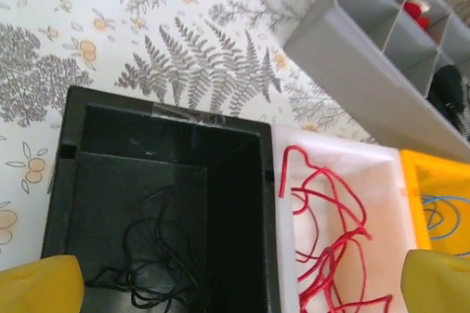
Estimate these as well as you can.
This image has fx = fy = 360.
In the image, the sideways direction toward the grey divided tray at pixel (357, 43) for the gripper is right.
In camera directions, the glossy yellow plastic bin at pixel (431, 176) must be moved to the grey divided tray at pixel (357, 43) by 62 mm to the left, 116 mm up and 8 mm forward.
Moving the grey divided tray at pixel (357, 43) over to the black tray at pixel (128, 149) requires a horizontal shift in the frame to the left.
